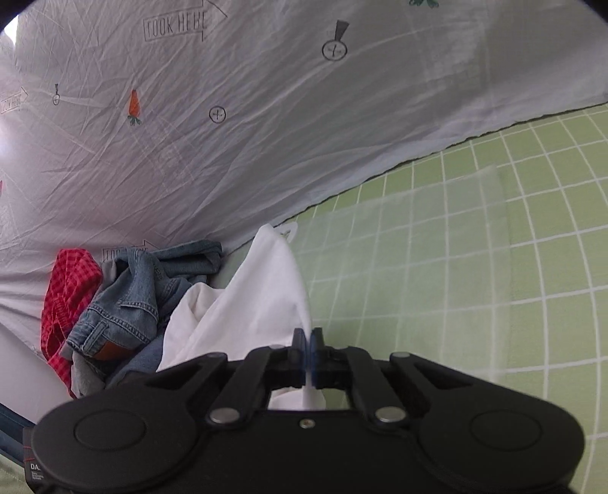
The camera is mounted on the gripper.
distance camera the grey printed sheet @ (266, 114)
0.345m
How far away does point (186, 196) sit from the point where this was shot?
0.491m
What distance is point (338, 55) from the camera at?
0.262m
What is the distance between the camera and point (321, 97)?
0.311m
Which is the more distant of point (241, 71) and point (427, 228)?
point (241, 71)
